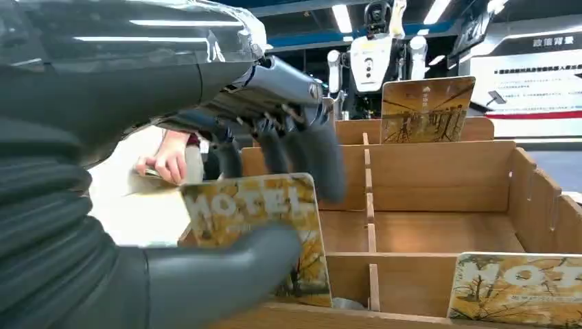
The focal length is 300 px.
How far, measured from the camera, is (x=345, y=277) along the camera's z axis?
131mm

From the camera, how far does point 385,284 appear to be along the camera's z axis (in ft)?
0.426

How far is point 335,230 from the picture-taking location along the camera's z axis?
0.670 feet

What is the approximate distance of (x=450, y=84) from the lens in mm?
171

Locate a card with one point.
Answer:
(257, 223)

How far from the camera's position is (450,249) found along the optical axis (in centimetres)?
17.7

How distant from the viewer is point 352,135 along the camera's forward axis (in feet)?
0.774

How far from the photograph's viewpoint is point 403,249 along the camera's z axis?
0.594 feet
